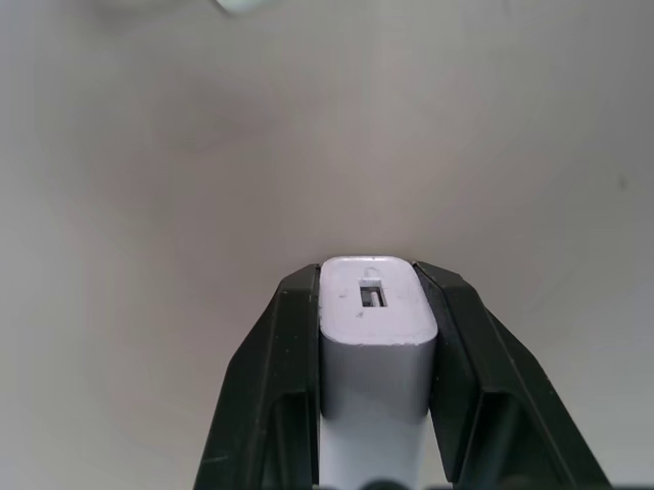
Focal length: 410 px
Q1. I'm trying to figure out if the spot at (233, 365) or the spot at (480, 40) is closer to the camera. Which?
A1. the spot at (233, 365)

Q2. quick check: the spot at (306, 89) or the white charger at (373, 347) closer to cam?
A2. the white charger at (373, 347)

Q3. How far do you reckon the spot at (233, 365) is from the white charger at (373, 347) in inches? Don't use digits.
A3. one inch

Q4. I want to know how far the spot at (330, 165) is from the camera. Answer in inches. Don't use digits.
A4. four inches

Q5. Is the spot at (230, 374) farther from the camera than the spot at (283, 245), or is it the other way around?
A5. the spot at (283, 245)

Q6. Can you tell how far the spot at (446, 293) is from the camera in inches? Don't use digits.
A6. three inches

